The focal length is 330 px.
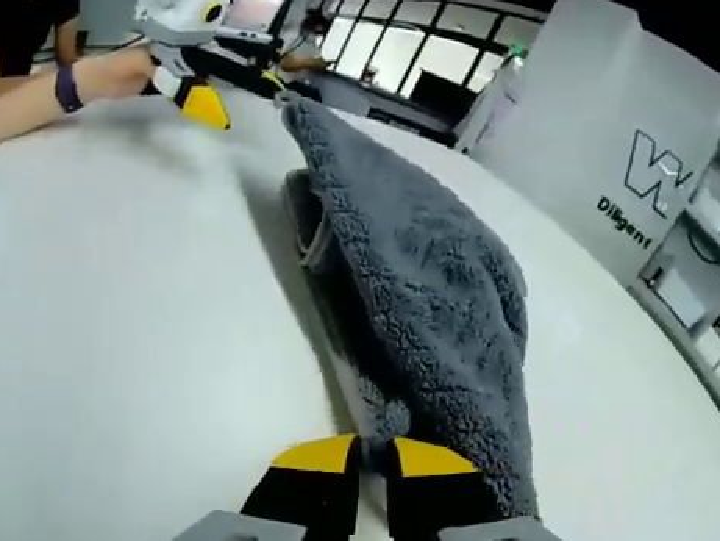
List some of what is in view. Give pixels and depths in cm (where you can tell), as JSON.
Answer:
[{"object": "grey towel", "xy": [433, 280]}, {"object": "white table", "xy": [81, 319], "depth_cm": 11.2}]

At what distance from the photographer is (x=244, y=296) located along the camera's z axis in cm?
17.0

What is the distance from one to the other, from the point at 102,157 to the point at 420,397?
31.7 centimetres

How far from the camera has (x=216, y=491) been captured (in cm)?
8.8

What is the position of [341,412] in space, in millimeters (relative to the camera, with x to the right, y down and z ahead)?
(-9, 63, 138)

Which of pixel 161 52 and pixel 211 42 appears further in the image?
pixel 211 42

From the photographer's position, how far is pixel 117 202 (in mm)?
184

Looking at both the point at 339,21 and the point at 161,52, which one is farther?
the point at 339,21

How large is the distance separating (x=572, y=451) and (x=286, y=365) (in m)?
0.193

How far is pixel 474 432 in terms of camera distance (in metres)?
0.105

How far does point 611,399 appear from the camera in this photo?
0.231m

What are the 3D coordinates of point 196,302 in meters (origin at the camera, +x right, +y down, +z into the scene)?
(-0.083, 0.015, 0.153)

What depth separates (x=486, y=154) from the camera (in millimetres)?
2466

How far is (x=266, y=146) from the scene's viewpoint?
0.369m

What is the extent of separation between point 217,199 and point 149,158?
0.098m

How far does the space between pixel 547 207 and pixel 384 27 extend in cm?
382.1

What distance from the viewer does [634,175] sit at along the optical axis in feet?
5.516

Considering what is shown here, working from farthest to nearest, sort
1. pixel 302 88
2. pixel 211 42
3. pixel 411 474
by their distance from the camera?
pixel 302 88 → pixel 211 42 → pixel 411 474
